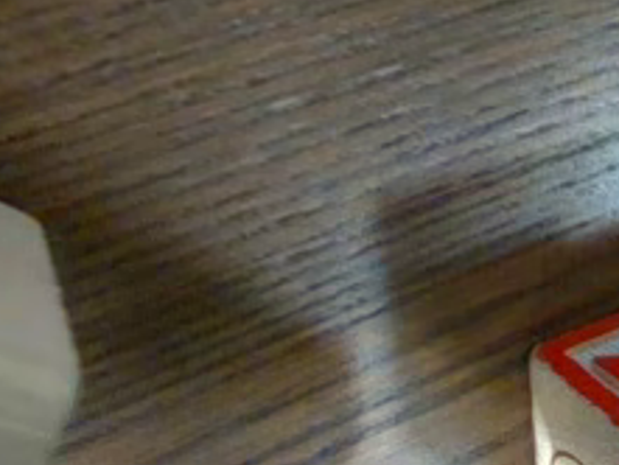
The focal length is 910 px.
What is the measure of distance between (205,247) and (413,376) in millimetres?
29

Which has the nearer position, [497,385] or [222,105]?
[222,105]

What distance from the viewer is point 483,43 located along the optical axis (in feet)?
0.302

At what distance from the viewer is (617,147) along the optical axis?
0.333 ft

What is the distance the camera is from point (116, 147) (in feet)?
0.276

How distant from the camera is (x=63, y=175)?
0.275ft

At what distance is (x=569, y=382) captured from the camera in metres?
0.099

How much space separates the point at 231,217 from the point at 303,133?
0.010 meters

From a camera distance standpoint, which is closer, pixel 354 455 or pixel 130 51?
pixel 130 51

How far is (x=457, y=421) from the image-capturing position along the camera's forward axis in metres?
0.107

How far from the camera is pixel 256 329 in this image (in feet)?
0.311

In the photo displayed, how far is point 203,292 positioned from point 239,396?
0.49 inches

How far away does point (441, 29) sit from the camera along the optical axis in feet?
0.295

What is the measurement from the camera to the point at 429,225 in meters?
0.097

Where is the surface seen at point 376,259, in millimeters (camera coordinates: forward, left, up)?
(96, -7, -3)

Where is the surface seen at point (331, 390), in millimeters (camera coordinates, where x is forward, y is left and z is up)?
(100, -3, -17)

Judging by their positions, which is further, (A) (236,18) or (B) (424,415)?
(B) (424,415)

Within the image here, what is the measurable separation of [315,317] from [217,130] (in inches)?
0.88

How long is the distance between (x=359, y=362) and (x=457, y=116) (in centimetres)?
2.9

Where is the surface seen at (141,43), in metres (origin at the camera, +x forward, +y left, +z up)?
(0.082, 0.014, 0.016)

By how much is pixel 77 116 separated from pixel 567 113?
0.050 meters
